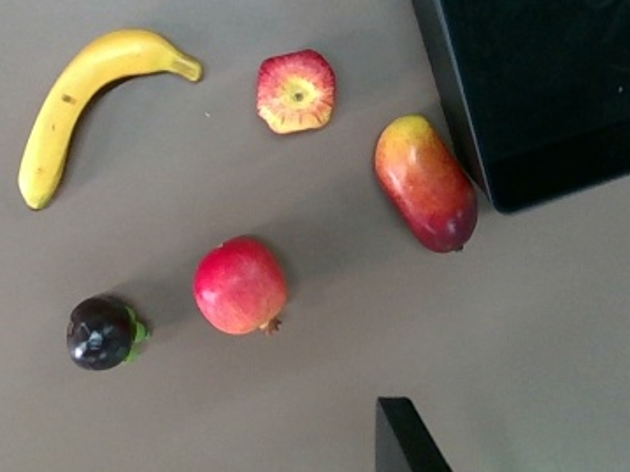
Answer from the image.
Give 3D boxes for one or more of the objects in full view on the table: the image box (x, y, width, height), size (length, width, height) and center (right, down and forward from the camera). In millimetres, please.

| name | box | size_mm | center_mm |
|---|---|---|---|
| yellow banana | [18, 30, 184, 181] | [182, 76, 43] | [-185, -104, 538] |
| red apple | [374, 114, 103, 139] | [112, 60, 54] | [88, -47, 584] |
| red apple | [193, 237, 95, 98] | [76, 73, 66] | [-64, 37, 586] |

